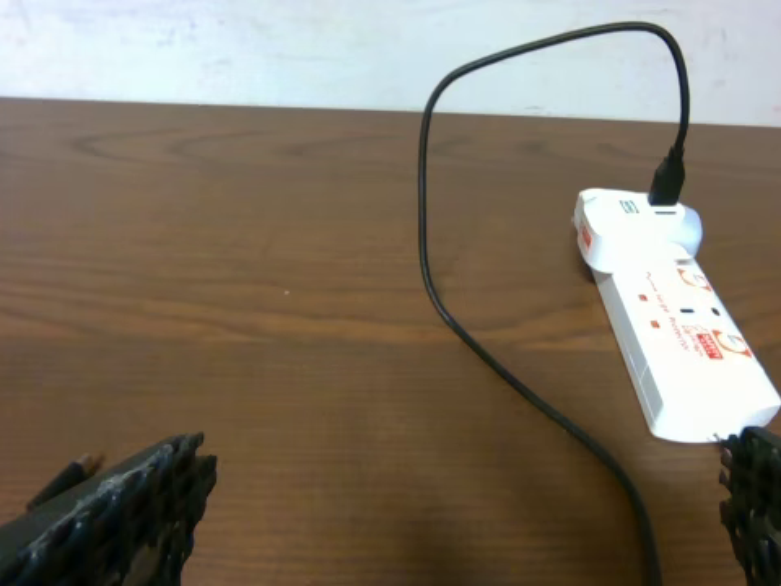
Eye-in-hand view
<question>Would the adapter mostly fit inside a crop of the image's right half?</question>
<answer>Yes.</answer>
<question>If the black plug were knocked straight sideways toward the closer of the photo's left and right edges, which edge would it head for, left or right?</question>
<answer>Right.</answer>
